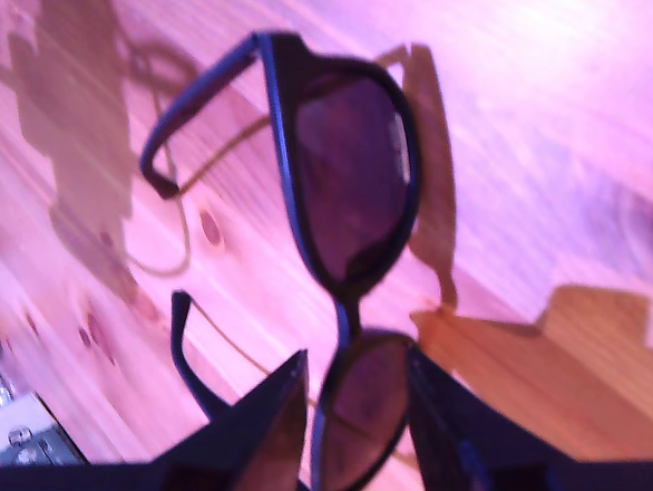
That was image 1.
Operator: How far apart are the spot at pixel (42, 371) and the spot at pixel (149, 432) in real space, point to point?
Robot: 18.2 centimeters
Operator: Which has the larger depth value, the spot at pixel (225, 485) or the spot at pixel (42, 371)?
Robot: the spot at pixel (42, 371)
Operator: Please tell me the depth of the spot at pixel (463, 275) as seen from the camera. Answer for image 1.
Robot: 14.9 centimeters
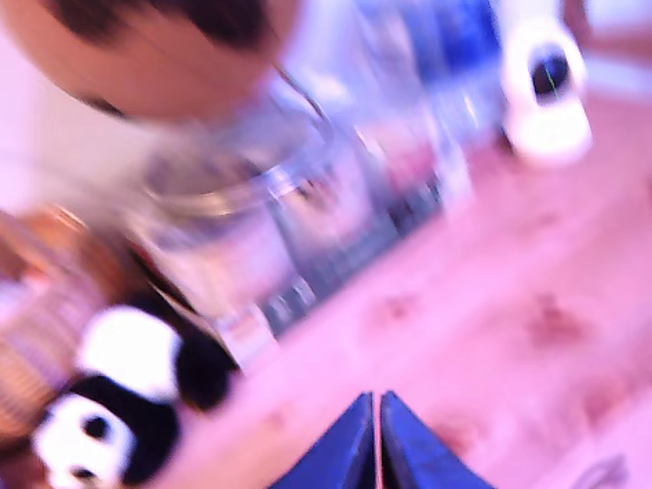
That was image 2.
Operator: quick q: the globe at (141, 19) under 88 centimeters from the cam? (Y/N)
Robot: Y
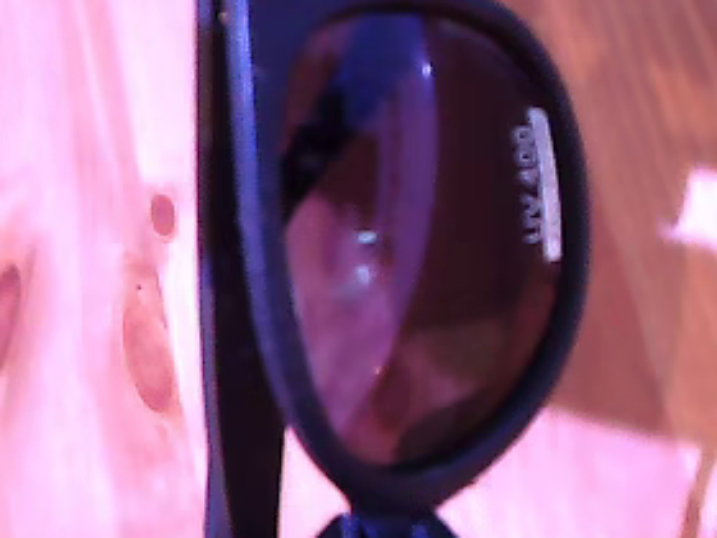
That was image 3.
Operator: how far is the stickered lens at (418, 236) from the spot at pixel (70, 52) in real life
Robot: 27.8 centimeters
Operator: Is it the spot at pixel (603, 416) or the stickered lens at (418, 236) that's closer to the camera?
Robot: the stickered lens at (418, 236)
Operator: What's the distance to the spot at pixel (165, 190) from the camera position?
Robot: 33.5 centimeters
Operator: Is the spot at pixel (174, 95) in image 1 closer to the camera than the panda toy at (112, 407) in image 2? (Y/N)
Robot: Y
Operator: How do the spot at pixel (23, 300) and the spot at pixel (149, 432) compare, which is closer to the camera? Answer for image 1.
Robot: the spot at pixel (149, 432)
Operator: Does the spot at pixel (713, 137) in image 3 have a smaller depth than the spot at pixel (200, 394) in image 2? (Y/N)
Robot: Y
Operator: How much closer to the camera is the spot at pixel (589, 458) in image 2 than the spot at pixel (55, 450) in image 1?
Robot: 7.8 centimeters
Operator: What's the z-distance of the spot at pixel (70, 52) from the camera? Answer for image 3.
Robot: 37.3 centimeters
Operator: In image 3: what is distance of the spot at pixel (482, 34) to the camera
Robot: 12.6 centimeters
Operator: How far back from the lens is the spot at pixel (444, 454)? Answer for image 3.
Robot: 12.1 centimeters
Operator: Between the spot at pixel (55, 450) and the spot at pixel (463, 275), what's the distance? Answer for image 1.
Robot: 45.5 centimeters
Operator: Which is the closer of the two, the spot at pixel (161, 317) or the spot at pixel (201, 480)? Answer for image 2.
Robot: the spot at pixel (201, 480)
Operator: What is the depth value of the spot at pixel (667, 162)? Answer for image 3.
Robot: 23.0 centimeters
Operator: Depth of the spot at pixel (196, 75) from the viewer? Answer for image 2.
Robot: 45.9 centimeters
